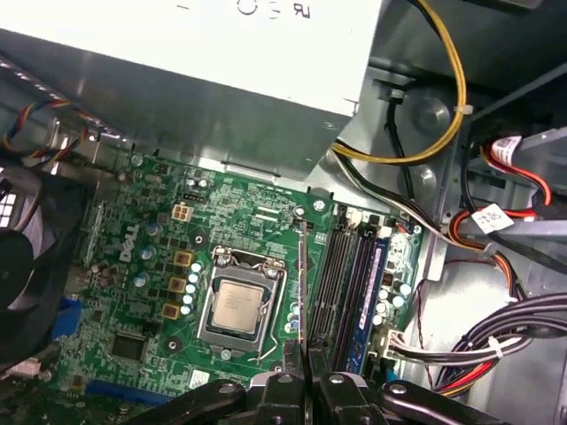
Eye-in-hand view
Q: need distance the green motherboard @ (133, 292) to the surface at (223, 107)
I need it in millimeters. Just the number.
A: 166
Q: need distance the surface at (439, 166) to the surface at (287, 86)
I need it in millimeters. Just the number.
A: 199
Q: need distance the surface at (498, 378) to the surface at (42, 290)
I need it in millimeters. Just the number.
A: 318
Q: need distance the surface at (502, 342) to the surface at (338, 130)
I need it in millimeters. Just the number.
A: 164
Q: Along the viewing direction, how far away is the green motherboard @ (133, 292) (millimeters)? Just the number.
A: 242
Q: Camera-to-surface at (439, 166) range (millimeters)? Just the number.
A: 268
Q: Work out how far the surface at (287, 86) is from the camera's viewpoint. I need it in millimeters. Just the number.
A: 109
